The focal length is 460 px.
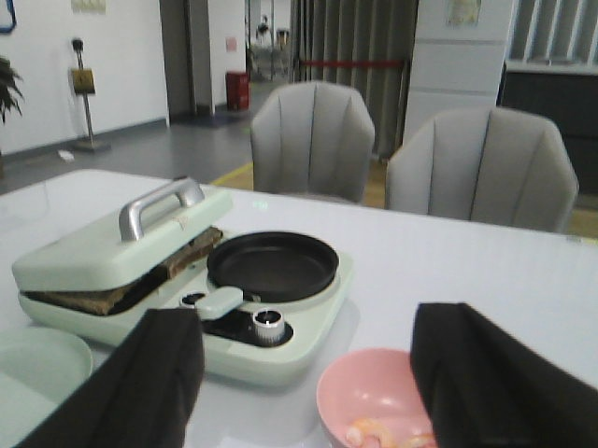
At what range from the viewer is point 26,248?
0.77 m

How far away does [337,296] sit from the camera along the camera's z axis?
1.740ft

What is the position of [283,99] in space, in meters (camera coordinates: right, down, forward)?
(-0.052, -0.457, 1.847)

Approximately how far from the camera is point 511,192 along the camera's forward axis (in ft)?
4.13

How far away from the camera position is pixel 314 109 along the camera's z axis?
1869 mm

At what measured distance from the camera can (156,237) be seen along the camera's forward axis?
50.1 centimetres

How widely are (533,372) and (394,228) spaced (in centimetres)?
81.1

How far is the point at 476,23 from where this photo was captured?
2.92 metres

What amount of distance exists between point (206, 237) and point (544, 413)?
586mm

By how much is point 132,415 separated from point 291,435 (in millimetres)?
389

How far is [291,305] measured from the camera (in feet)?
1.65

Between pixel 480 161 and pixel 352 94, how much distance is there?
2.232 feet

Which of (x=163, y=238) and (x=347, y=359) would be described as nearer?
(x=347, y=359)

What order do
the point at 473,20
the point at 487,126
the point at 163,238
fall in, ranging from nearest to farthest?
the point at 163,238 < the point at 487,126 < the point at 473,20

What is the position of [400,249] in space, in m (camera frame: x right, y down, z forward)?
(0.177, 0.062, 0.783)

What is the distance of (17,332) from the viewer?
1.700 feet

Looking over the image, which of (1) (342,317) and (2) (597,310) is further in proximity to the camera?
(2) (597,310)
